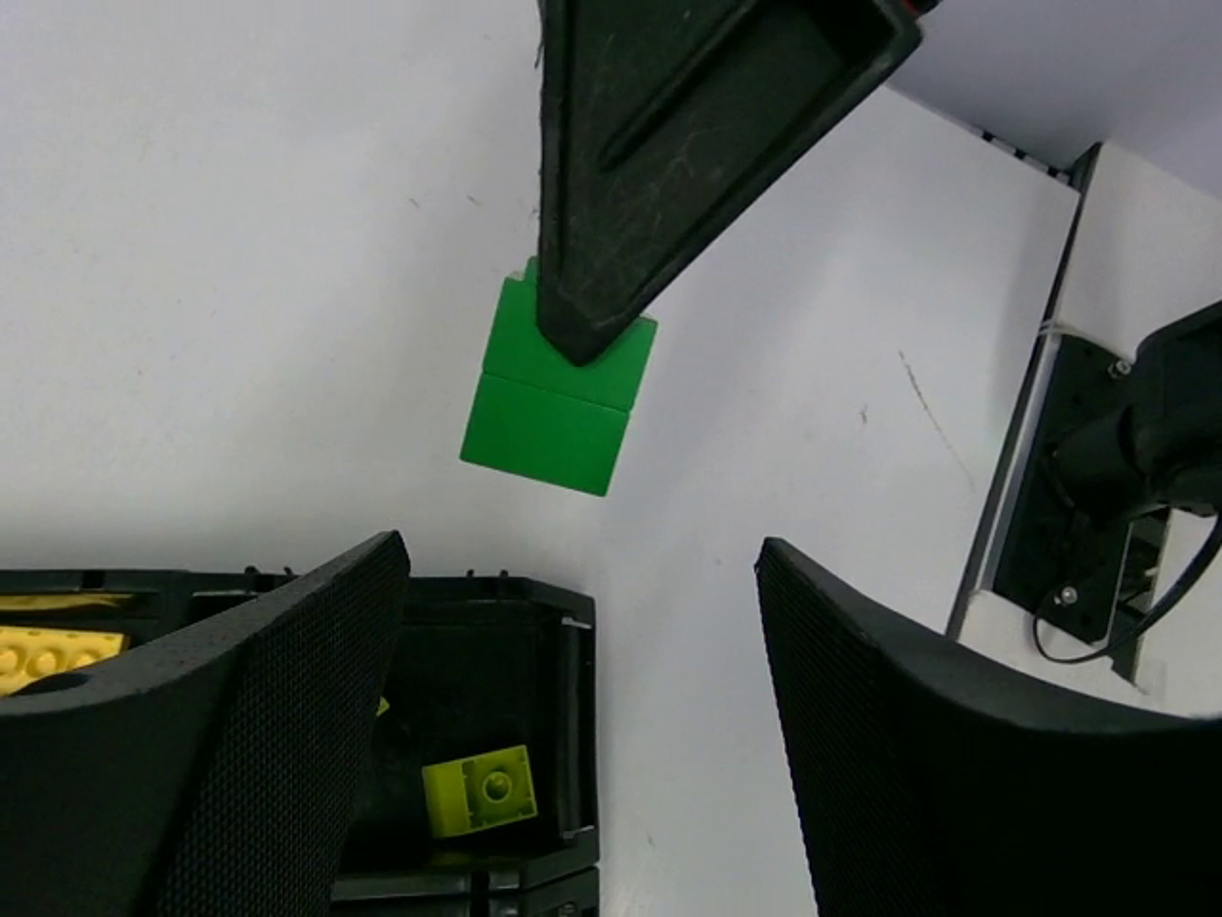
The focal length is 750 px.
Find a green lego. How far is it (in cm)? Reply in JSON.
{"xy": [550, 398], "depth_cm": 14.6}
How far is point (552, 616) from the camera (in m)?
0.356
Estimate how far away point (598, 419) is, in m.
0.148
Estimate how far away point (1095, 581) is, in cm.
44.0
